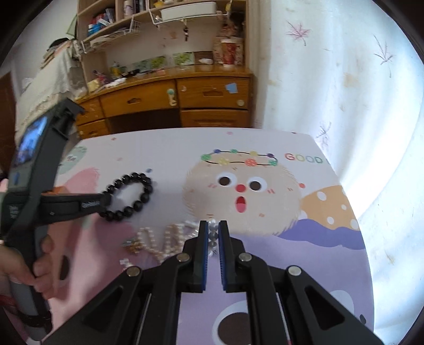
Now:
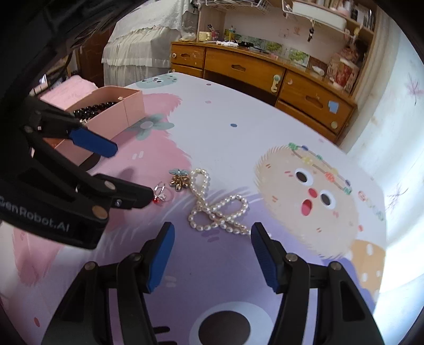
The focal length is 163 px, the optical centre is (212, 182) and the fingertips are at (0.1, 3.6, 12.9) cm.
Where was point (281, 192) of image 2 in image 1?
[213, 206]
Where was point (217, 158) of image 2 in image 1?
[150, 210]
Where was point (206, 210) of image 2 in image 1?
[165, 257]
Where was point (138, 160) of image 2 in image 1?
[96, 248]
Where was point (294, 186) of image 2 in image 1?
[221, 193]
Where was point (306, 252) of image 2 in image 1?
[262, 238]
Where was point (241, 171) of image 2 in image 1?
[172, 209]
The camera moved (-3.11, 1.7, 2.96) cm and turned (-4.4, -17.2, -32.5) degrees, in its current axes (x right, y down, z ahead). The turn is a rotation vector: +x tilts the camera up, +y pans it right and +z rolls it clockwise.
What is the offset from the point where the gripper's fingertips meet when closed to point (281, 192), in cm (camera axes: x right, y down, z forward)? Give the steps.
In image 1: (213, 206)
Lens distortion: too large to triangulate
Depth by eye ≈ 17.4 cm
Right of the camera ≈ 7.8 cm
Down from the camera ≈ 1.1 cm
From the fingertips = (right, down, depth) - fingertips = (7.8, 1.1, 17.4) - (0.1, 3.6, 12.9) = (7.7, -2.5, 4.5) cm
If I closed now, would that point be between the fingertips? no
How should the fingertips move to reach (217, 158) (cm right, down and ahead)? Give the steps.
In image 1: (150, 210)
Lens distortion: too large to triangulate
Depth by eye ≈ 19.4 cm
Right of the camera = (x - centre x) · depth / focal length = (217 - 212) · 19.4 / 163 = 0.6 cm
Down from the camera = (y - centre y) · depth / focal length = (158 - 182) · 19.4 / 163 = -2.9 cm
From the fingertips = (right, down, depth) - fingertips = (0.6, -2.9, 19.4) - (0.1, 3.6, 12.9) = (0.5, -6.5, 6.5) cm
If I closed now, would that point be between the fingertips? no
